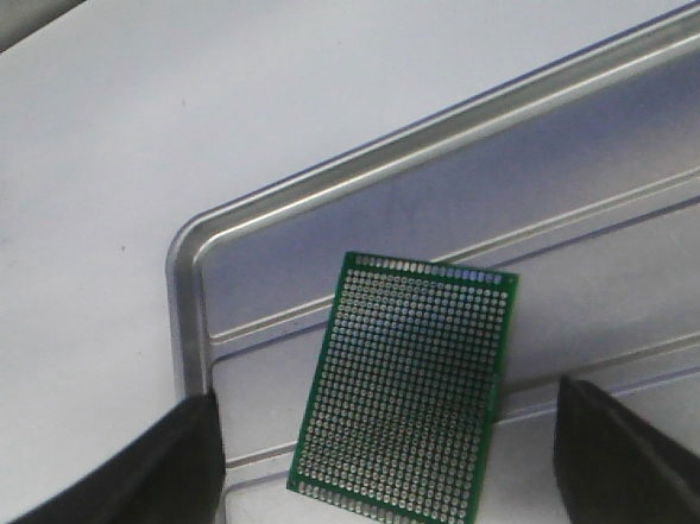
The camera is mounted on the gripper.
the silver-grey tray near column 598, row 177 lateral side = Right
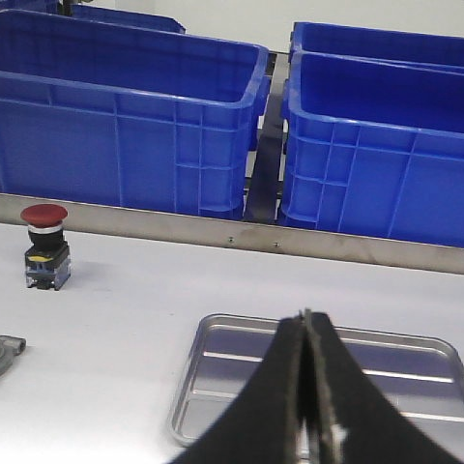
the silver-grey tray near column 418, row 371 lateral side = Right
